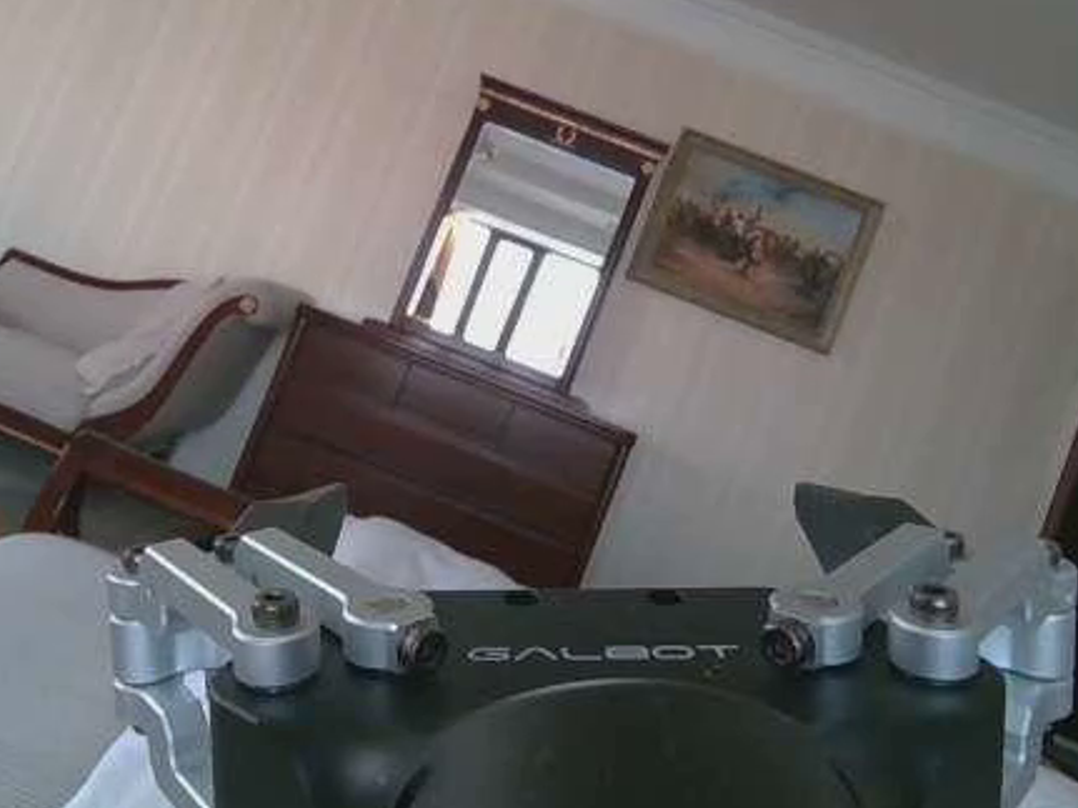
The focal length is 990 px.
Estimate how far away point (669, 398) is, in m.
3.661
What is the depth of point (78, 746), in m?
1.016
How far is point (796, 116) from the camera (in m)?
3.743
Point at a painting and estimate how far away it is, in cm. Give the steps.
Location: (751, 238)
Endpoints: (657, 203), (853, 278)
Span in pixels = sqrt((853 - 657)^2 + (278 - 203)^2) = 210 px
Real span: about 78.5 cm
Distance from the camera = focal length * real span / span in pixels = 990 * 78.5 / 210 = 370.1 cm
